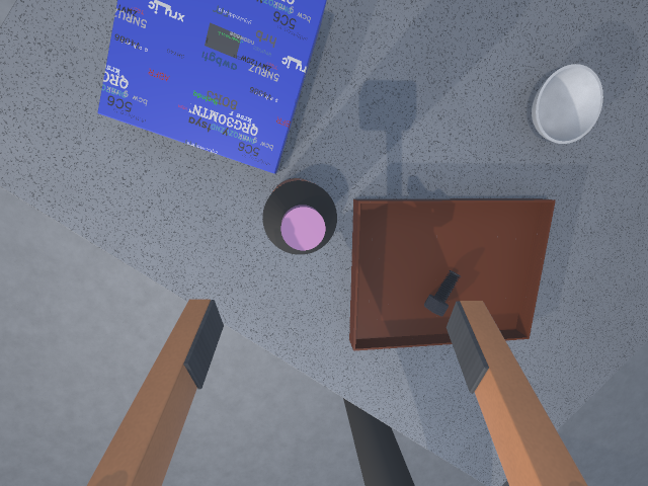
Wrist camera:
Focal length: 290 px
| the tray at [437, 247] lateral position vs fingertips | 0.134 m to the right. |
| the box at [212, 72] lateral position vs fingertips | 0.105 m to the left. |
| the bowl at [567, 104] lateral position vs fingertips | 0.275 m to the right. |
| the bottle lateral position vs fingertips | 0.022 m to the left. |
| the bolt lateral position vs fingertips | 0.139 m to the right. |
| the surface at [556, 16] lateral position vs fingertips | 0.244 m to the right. |
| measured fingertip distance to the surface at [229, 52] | 0.252 m. |
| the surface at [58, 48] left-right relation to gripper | Left. |
